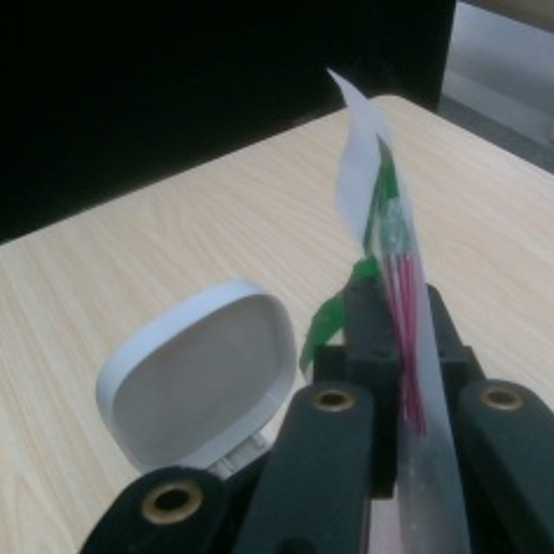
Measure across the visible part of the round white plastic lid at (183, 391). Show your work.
Actual size ~ 7.3 cm
Endpoints: (114, 438), (288, 322)
Apparent size = sqrt((288 - 114)**2 + (438 - 322)**2) = 209 px
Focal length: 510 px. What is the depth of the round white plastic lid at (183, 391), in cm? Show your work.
Depth = focal length * actual size / apparent size = 510 * 7.3 / 209 = 17.8 cm
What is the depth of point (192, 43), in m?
0.932
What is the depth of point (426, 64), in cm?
130.3
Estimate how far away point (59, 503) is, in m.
0.299
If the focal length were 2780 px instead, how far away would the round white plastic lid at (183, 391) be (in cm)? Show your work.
Depth = focal length * actual size / apparent size = 2780 * 7.3 / 209 = 97.1 cm
